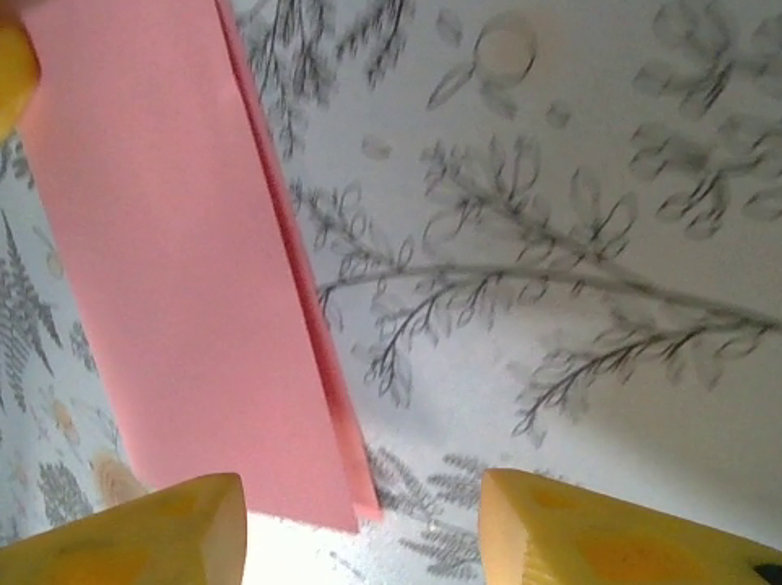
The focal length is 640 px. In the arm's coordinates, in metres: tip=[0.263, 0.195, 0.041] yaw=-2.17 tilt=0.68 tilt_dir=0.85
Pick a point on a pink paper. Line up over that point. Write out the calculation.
Pink paper: pixel (173, 223)
Going straight down, the gripper lands at: (465, 407)
Gap right in the picture ≈ -0.078 m
Gap up in the picture ≈ 0.022 m
Picture right, in the arm's axes = (cos(yaw), sin(yaw)) = (cos(-2.17), sin(-2.17)) = (-0.564, -0.826)
Picture up, in the arm's axes = (-sin(yaw), cos(yaw)) = (0.826, -0.564)
Move = gap right * picture right + gap up * picture up = -0.078 * (-0.564, -0.826) + 0.022 * (0.826, -0.564) = (0.062, 0.052) m
New position = tip + move = (0.263, 0.195) + (0.062, 0.052) = (0.325, 0.247) m
Length of the move = sqrt(0.062^2 + 0.052^2) = 0.081 m
Lined up to begin with (within 0.02 m)? 0.081 >= 0.02, so no
